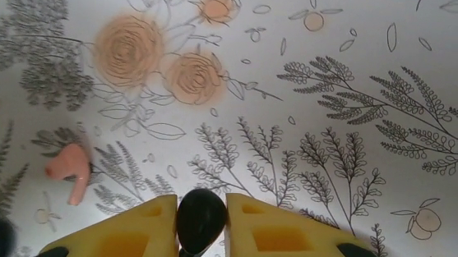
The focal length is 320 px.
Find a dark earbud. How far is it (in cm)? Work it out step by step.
Location: (200, 220)
Endpoints: (201, 188), (201, 255)
Span in pixels = 255 - 188 = 67 px
Actual span ≈ 1.8 cm
Depth = focal length * actual span / span in pixels = 320 * 1.8 / 67 = 8.6 cm
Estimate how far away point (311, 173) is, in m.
0.147
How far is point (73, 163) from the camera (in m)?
0.165
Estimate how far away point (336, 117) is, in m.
0.147
